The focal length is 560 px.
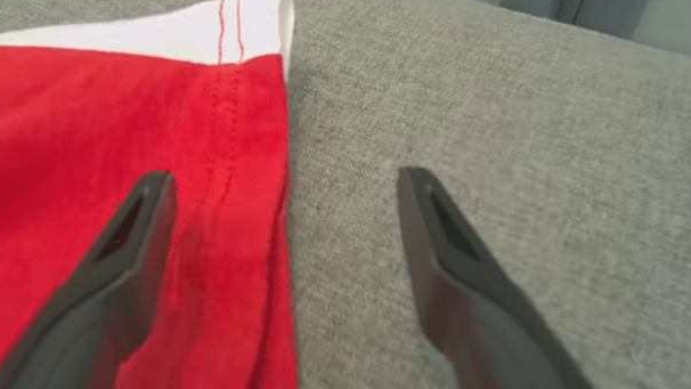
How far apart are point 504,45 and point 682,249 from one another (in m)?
0.068

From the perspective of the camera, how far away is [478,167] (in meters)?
0.133

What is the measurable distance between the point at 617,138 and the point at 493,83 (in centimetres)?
3.1

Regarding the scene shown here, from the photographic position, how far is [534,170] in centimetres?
13.3

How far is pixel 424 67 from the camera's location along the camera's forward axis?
0.153 meters

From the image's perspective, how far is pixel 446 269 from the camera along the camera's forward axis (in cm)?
8.7

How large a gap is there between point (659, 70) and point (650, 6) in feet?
0.947

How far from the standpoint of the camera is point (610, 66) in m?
0.155

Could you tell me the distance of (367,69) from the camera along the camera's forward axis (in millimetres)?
152

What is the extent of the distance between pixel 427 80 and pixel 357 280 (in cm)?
6.1

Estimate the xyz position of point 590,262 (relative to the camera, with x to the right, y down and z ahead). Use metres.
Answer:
(0.047, 0.013, 0.119)

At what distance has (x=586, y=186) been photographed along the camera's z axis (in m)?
0.130

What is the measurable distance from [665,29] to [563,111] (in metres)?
0.321

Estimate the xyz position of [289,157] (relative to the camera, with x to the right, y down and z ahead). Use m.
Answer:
(-0.013, -0.009, 0.134)

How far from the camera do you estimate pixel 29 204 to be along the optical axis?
0.121 meters

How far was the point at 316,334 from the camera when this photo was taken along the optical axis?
0.109 metres

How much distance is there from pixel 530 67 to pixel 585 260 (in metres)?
0.058

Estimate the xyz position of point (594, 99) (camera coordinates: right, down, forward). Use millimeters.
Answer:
(61, -24, 148)
